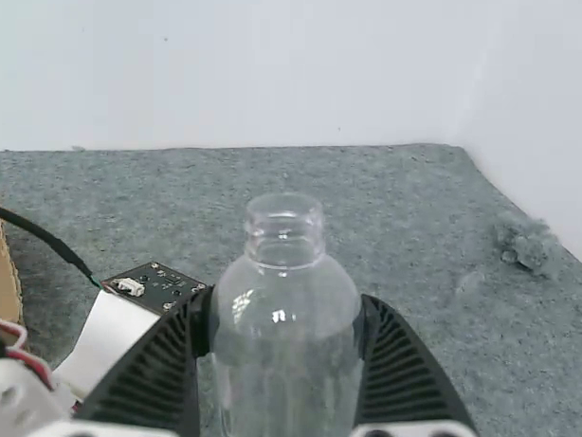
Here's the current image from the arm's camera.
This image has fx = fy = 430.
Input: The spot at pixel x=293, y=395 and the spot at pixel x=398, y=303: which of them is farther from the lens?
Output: spot at pixel x=398, y=303
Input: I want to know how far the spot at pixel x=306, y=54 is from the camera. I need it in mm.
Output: 521
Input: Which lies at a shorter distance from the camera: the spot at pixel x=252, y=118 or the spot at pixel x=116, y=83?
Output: spot at pixel x=116, y=83
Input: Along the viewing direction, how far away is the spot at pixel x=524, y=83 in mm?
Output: 553
